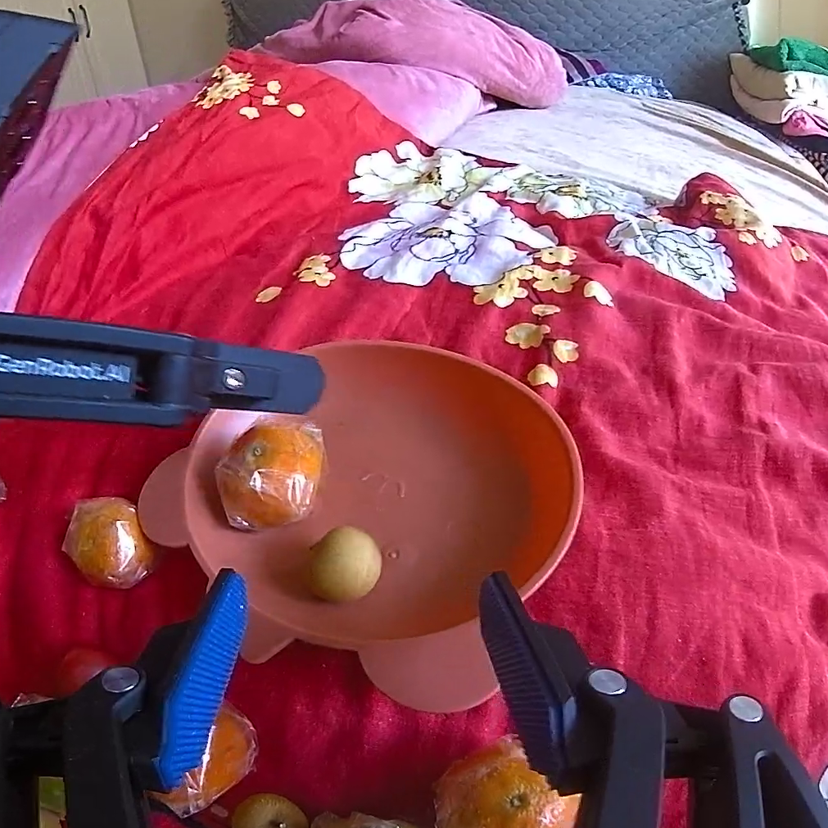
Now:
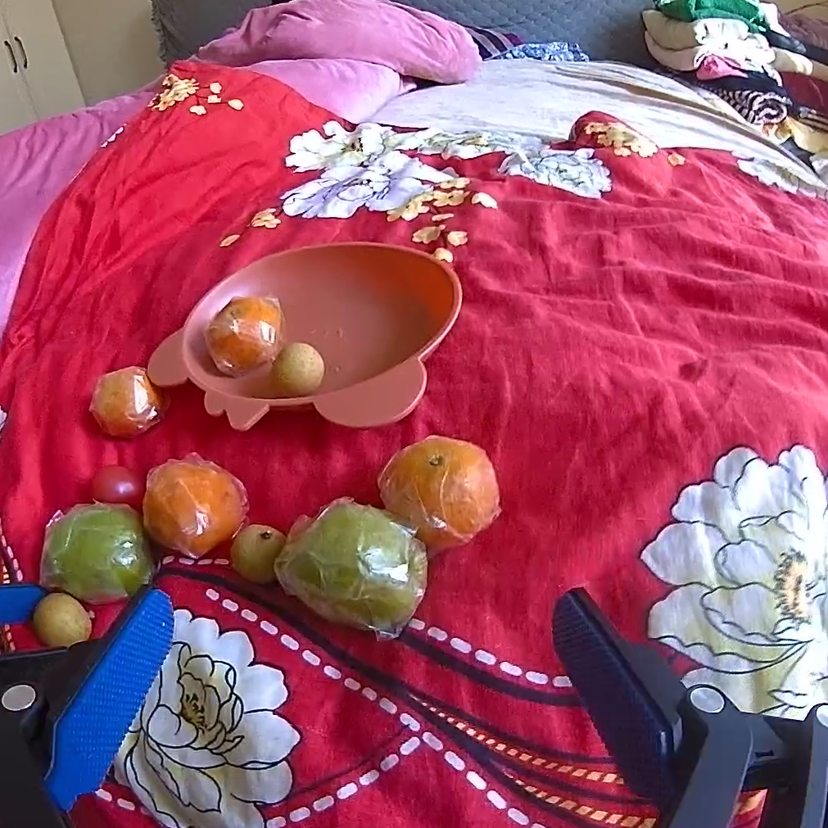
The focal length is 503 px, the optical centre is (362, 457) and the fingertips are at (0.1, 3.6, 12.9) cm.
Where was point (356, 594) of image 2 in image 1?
out of view
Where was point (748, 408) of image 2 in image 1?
out of view
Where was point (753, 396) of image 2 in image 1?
out of view
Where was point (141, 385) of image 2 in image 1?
[127, 533]
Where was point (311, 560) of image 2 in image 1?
out of view
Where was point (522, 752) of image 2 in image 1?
out of view
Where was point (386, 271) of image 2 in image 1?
[472, 398]
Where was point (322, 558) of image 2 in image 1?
out of view
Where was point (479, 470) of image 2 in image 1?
[565, 810]
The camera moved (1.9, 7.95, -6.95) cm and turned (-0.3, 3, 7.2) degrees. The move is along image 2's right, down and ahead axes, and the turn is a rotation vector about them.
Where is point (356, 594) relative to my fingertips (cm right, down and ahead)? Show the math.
Match in image 1: out of view, so can't triangulate
Depth by eye ≈ 15.1 cm
Right of the camera = (x − centre x) × depth / focal length = (356 − 362) × 15.1 / 503 = -0.2 cm
Down from the camera = (y − centre y) × depth / focal length = (594 − 457) × 15.1 / 503 = 4.1 cm
Offset = (right, down, depth) − fingertips = (-0.2, 4.1, 15.1) − (0.1, 3.6, 12.9) = (-0.3, 0.5, 2.2) cm
Between the fingers? no
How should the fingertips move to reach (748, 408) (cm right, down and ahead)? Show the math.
Match in image 1: out of view, so can't triangulate
Depth by eye ≈ 16.8 cm
Right of the camera ≈ 16.5 cm
Down from the camera ≈ -2.1 cm
Offset = (right, down, depth) − fingertips = (16.5, -2.1, 16.8) − (0.1, 3.6, 12.9) = (16.4, -5.7, 3.9) cm
Between the fingers? no
